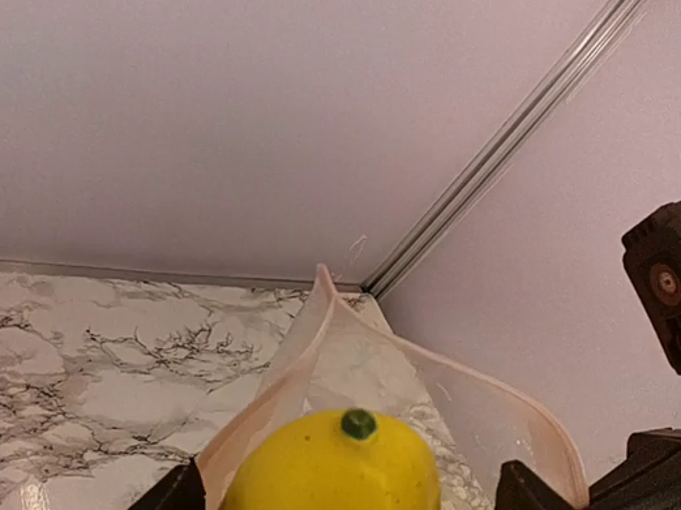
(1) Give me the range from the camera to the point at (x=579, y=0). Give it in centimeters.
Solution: 46.5
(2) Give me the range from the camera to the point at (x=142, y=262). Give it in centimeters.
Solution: 50.0
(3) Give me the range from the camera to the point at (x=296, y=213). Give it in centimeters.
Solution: 56.2
